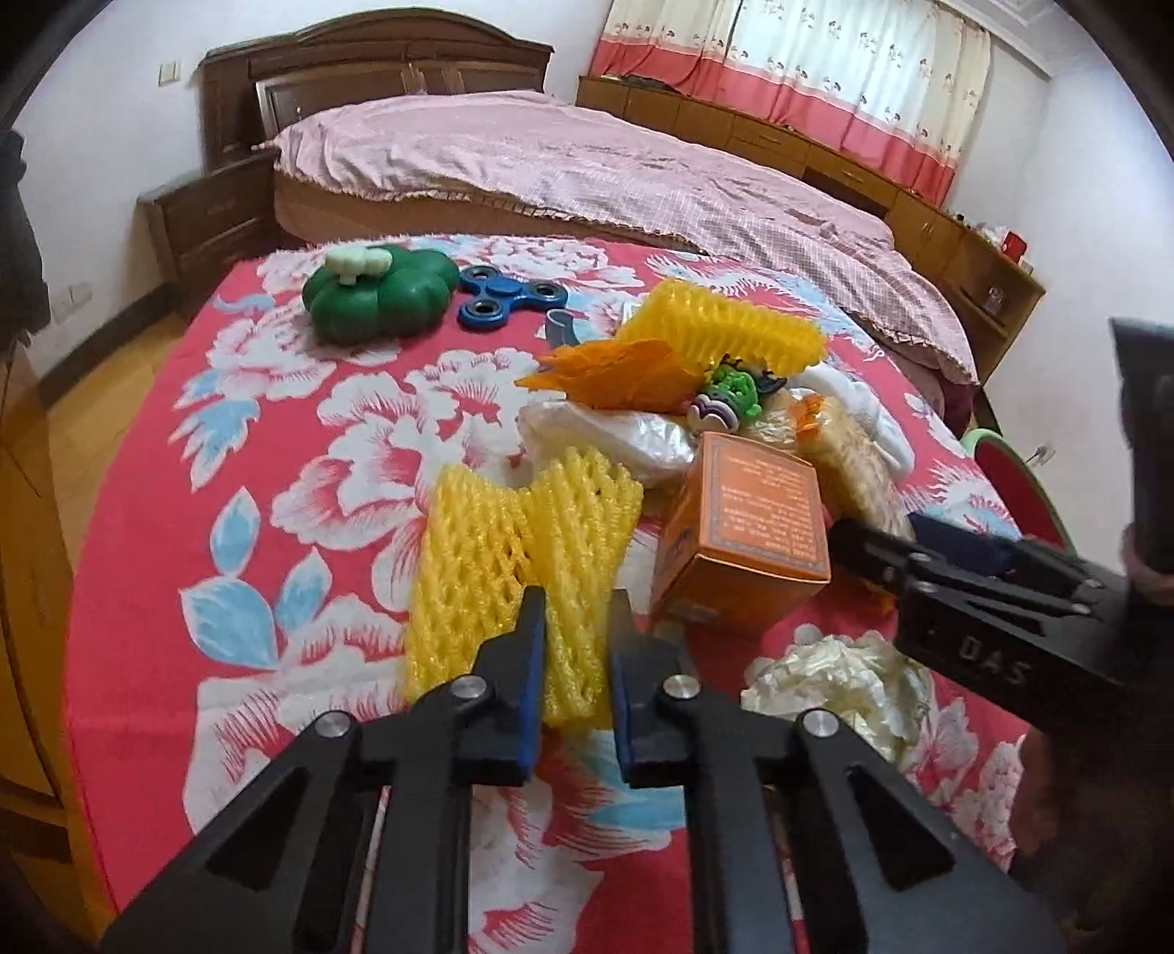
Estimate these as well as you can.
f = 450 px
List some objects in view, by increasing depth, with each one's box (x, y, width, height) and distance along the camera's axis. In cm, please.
crumpled white plastic: [741, 624, 192, 147], 8.9 cm
orange cardboard box: [652, 432, 179, 207], 11.7 cm
wrapped bread snack: [788, 394, 126, 146], 14.5 cm
orange plastic wrapper: [517, 339, 187, 76], 15.6 cm
green toy figure: [686, 362, 76, 72], 15.9 cm
clear plastic bag: [518, 398, 177, 89], 16.2 cm
clear plastic bag: [738, 387, 60, 67], 16.8 cm
crumpled white plastic: [787, 362, 128, 121], 19.3 cm
green toy figure: [302, 244, 157, 102], 19.9 cm
blue fidget spinner: [457, 265, 111, 66], 24.9 cm
pink bed: [274, 91, 703, 318], 81.0 cm

